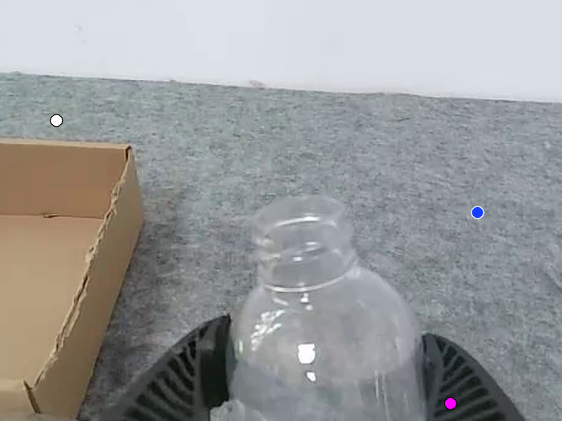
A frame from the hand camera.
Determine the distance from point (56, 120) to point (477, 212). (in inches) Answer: 12.2
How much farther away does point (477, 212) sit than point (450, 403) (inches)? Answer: 10.1
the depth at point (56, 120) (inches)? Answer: 16.9
